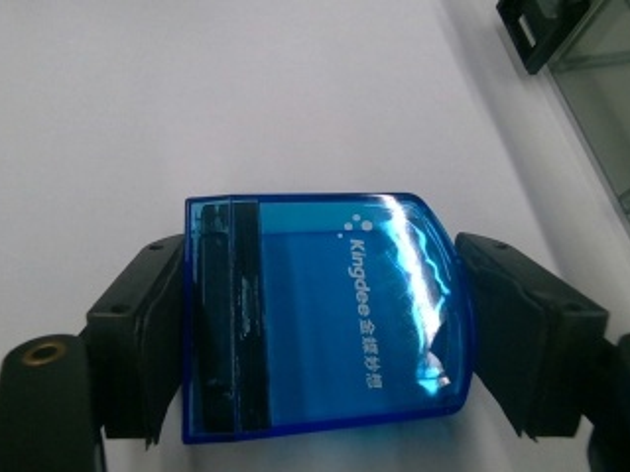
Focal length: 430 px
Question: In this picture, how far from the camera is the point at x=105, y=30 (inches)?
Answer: 5.4 in

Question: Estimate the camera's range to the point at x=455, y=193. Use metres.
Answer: 0.120 m

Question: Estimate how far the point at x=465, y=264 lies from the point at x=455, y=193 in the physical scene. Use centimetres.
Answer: 3.8 cm

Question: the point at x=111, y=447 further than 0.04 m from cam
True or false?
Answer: true

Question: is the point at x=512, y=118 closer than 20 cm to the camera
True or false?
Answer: true

